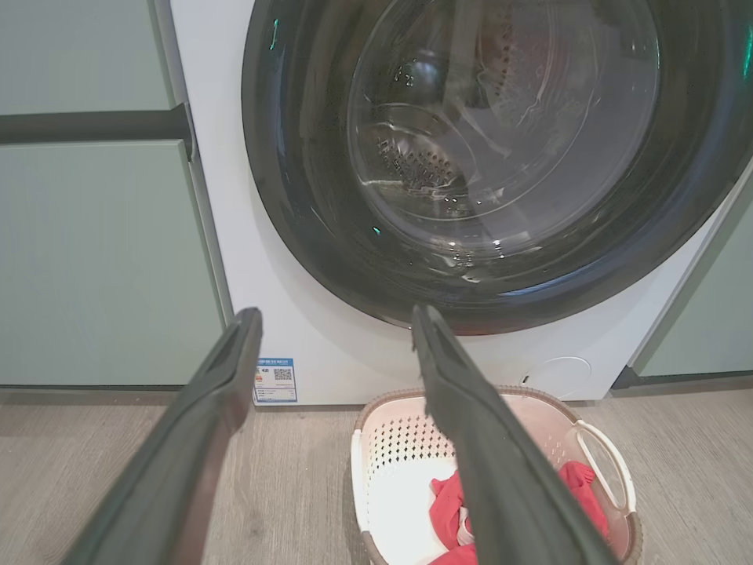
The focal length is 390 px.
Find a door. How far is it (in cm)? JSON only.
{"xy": [514, 156], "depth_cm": 42.1}
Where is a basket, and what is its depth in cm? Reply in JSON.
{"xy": [398, 446], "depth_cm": 57.0}
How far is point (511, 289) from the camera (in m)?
0.456
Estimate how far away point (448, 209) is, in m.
0.458
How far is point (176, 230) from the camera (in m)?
0.449
